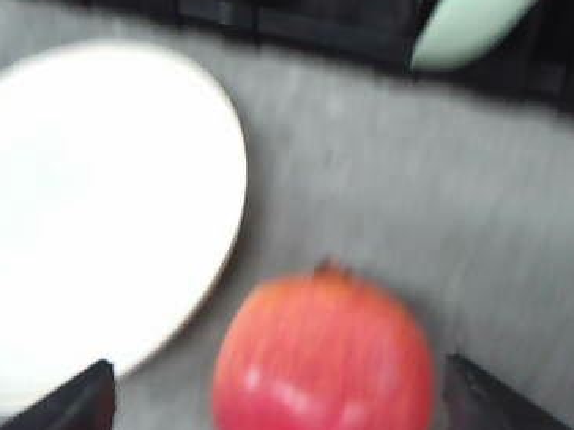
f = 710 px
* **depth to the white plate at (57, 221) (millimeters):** 369
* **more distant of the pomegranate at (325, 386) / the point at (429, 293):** point at (429, 293)
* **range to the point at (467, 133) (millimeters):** 335
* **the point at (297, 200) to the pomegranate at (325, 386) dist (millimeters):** 136
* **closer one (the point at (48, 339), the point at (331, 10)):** point at (48, 339)
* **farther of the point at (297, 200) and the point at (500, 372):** point at (297, 200)
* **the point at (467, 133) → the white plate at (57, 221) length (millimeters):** 211
